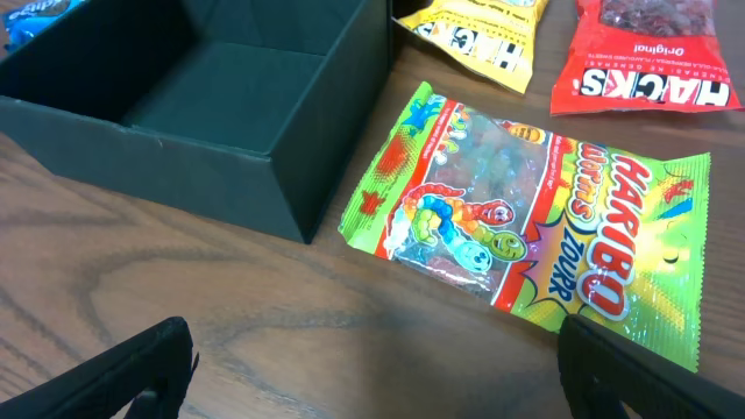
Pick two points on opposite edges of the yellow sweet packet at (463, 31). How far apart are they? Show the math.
Real size ≈ 10.6 cm
Edges: (402, 18), (533, 46)
Apparent size = √((533 - 402)² + (46 - 18)²) = 134 px
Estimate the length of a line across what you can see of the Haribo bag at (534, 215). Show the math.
Real size ≈ 18.5 cm
Edges: (369, 168), (703, 263)
Apparent size = √((703 - 369)² + (263 - 168)²) = 347 px
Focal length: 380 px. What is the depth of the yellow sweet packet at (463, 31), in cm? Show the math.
Depth = focal length × real size / apparent size = 380 × 10.6 / 134 = 30.1 cm
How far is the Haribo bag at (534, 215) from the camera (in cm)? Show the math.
Depth = focal length × real size / apparent size = 380 × 18.5 / 347 = 20.3 cm
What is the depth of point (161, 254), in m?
0.231
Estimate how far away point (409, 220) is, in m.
0.210
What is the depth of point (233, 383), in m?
0.187
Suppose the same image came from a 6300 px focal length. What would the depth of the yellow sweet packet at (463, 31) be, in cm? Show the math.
Depth = focal length × real size / apparent size = 6300 × 10.6 / 134 = 498.4 cm
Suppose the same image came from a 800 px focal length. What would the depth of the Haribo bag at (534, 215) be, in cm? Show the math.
Depth = focal length × real size / apparent size = 800 × 18.5 / 347 = 42.7 cm
